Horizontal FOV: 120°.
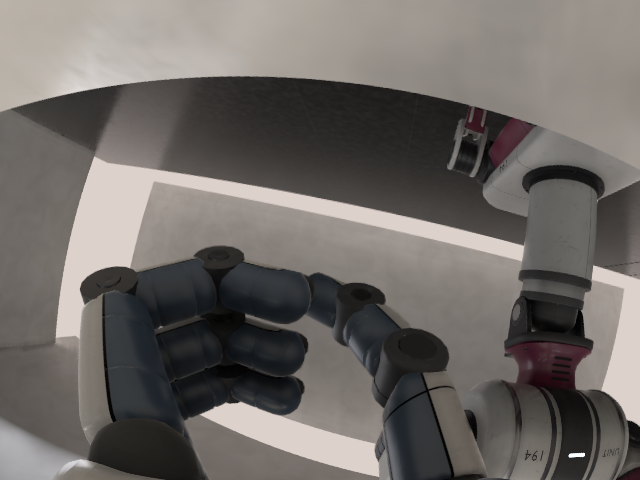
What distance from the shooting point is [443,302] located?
13.619 ft

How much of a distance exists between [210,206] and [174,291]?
537.4cm

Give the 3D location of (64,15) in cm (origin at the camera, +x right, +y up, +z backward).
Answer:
(-13.6, 12.0, -9.0)

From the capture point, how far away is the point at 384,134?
1681 mm

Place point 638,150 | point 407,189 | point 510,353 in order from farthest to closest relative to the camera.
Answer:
point 407,189
point 510,353
point 638,150

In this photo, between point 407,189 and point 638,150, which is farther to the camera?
point 407,189

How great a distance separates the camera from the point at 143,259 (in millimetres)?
5214

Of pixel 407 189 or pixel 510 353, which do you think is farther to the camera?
pixel 407 189

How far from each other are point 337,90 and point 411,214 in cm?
218.9

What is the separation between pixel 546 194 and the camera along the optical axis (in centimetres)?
47.4

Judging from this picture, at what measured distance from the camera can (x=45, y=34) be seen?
0.103 meters

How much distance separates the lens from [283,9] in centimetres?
9.3

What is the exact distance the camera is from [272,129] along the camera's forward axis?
1997mm

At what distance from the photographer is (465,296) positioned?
4.099 meters

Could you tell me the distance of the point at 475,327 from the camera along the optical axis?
399.9 cm

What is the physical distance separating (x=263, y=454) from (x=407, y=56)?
407.6cm

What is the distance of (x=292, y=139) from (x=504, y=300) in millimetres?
3869

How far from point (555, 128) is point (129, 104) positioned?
2636 mm

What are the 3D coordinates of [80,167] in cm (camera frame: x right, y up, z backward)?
(-373.6, 113.1, -365.9)

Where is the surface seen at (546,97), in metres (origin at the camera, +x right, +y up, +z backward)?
(0.095, 0.060, -0.094)

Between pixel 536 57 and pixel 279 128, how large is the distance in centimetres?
203.1

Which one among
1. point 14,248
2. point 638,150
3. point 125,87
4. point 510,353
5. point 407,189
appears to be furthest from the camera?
point 14,248

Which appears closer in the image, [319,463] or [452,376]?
[319,463]
